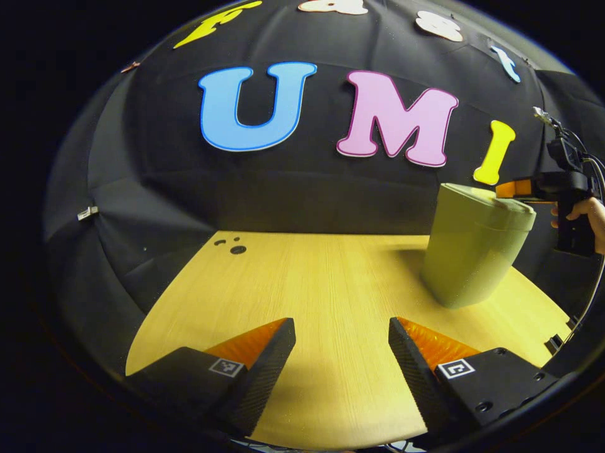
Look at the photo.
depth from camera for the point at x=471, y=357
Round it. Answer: 0.05 m
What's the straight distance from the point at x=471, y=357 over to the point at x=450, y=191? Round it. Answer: 0.41 m
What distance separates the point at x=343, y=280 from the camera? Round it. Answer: 0.50 m
